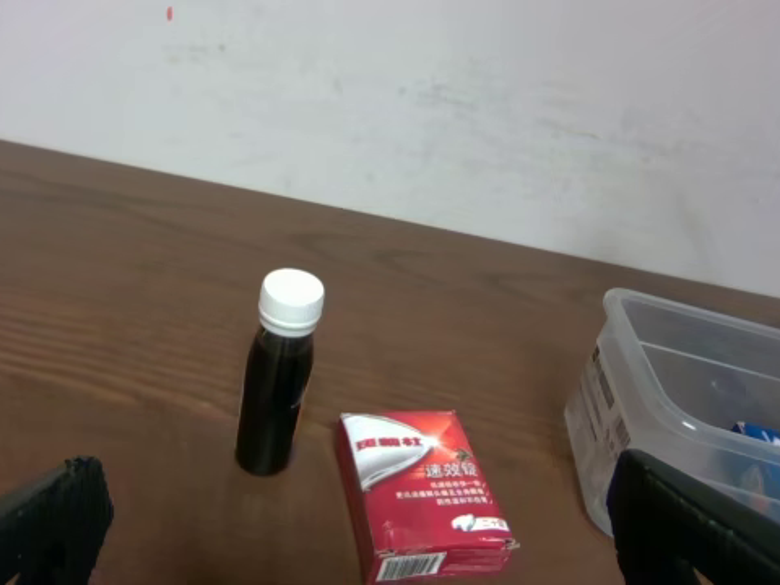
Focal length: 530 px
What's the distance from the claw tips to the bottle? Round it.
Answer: about 16 cm
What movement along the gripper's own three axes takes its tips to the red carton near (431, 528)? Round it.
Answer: 4 cm to the right, then 13 cm down, then 10 cm forward
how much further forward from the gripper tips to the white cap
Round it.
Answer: about 14 cm
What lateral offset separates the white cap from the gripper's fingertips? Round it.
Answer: 2 cm to the left
